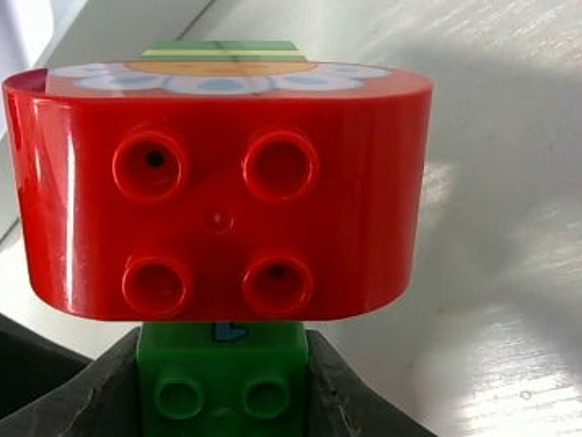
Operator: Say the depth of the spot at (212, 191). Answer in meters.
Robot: 0.092 meters
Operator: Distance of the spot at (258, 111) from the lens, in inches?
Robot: 3.5 inches
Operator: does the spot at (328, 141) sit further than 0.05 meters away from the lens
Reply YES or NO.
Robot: YES
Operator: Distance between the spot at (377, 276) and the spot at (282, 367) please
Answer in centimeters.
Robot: 3.0 centimeters
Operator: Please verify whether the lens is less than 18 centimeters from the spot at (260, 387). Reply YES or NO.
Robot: YES
